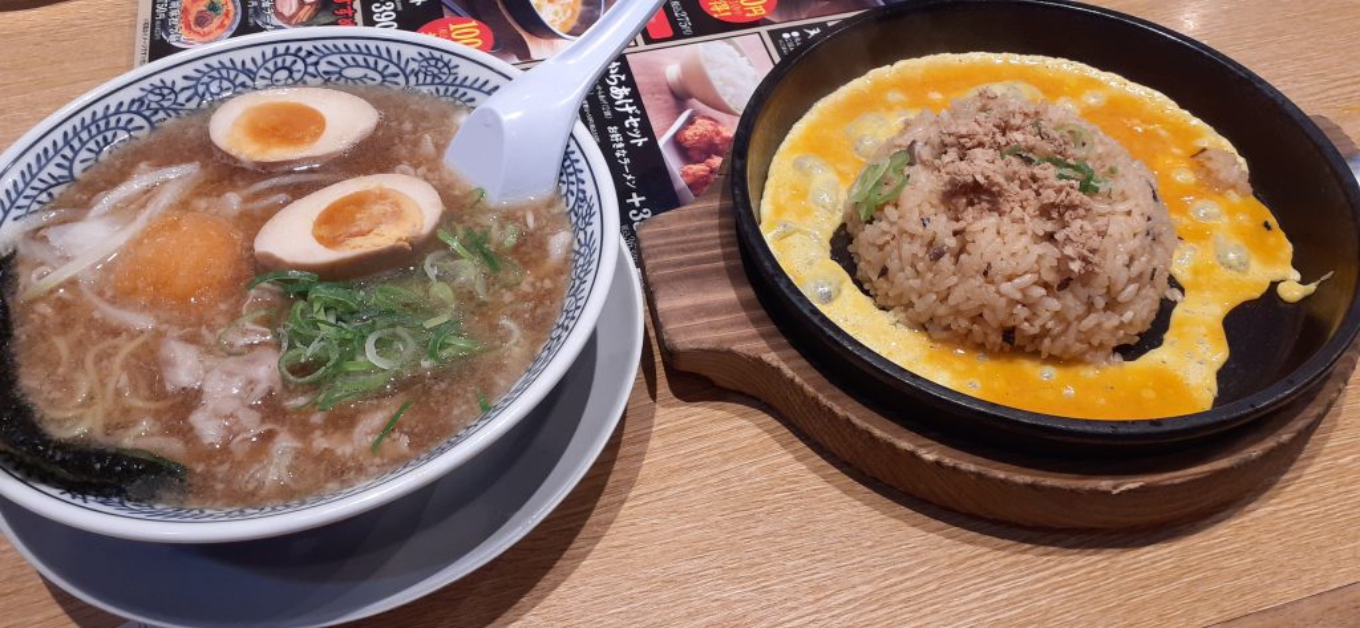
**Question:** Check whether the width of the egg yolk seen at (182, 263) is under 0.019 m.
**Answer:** no

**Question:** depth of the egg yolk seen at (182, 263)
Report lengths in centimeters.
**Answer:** 29.4 cm from the camera.

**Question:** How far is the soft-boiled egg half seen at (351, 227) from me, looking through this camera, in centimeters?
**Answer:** Approximately 30.1 cm.

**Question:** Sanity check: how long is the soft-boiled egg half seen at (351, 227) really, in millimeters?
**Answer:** 56 mm end to end.

